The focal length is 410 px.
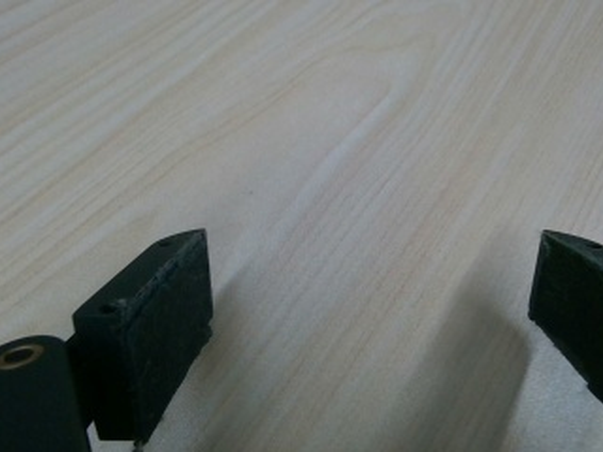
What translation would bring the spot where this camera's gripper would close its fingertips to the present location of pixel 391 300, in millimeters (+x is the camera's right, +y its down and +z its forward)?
(4, 13, -5)

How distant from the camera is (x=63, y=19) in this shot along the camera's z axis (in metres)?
0.161

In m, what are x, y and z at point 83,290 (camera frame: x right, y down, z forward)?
(-0.057, 0.017, 0.111)

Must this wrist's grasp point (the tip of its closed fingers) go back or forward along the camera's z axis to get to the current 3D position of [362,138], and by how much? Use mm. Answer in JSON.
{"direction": "forward", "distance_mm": 19}

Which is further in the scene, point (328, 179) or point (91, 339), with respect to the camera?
point (328, 179)

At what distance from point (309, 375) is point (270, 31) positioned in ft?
0.404

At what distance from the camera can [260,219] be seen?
118 millimetres

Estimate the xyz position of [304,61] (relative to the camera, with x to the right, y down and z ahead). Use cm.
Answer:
(0.1, -5.9, 14.6)

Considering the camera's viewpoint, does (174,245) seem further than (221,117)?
No

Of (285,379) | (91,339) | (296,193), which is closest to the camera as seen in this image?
(91,339)

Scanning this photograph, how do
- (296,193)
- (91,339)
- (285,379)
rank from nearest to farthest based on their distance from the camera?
(91,339) → (285,379) → (296,193)

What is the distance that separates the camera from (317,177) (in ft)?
0.407

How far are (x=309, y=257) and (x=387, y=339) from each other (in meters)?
0.030

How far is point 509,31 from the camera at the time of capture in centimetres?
15.0

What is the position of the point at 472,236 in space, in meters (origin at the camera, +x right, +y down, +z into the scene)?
(0.049, 0.003, 0.113)

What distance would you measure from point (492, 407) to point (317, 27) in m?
0.139

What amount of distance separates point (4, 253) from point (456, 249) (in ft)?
0.409

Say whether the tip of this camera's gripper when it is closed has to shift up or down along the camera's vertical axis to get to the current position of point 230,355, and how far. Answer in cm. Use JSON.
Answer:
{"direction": "down", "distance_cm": 2.5}

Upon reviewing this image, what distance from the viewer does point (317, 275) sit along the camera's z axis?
0.110 m

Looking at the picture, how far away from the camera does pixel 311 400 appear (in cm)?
9.6

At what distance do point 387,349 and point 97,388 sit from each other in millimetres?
64

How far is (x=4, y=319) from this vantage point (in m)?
0.109

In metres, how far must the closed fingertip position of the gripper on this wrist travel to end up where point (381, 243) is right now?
0.004

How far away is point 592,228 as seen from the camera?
11.2cm

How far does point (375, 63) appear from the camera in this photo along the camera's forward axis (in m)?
0.144

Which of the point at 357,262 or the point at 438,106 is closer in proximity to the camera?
the point at 357,262

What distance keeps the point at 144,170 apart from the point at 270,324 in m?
0.062
